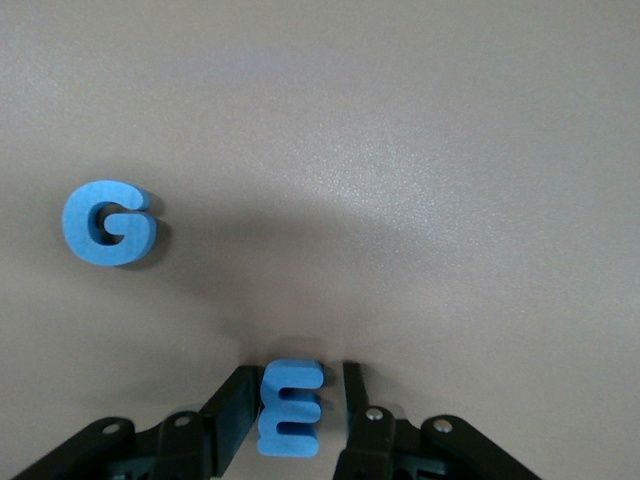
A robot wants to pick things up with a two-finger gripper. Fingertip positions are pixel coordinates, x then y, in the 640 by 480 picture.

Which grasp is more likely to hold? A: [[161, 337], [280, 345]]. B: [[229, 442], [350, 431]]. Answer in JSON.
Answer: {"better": "B", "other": "slips"}

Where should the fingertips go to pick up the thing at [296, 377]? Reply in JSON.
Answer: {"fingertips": [[232, 403], [348, 407]]}

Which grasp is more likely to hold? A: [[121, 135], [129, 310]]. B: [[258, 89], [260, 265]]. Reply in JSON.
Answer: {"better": "A", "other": "misses"}

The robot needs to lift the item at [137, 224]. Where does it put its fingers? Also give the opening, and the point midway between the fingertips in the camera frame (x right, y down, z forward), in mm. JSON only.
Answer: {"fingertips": [[108, 153], [122, 293]], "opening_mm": 53, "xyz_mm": [-78, -6, 144]}

